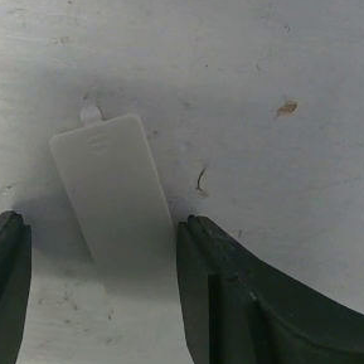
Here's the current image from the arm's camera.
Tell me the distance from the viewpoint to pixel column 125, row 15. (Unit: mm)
Looks like 125 mm.
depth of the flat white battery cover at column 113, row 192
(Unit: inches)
The camera is 5.7 in from the flat white battery cover at column 113, row 192.
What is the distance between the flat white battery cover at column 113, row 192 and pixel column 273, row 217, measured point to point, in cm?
It comes to 4.4 cm.
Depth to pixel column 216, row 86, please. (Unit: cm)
Approximately 13.5 cm.
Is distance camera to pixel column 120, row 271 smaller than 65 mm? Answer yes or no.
No
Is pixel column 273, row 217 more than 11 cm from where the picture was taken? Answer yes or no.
Yes
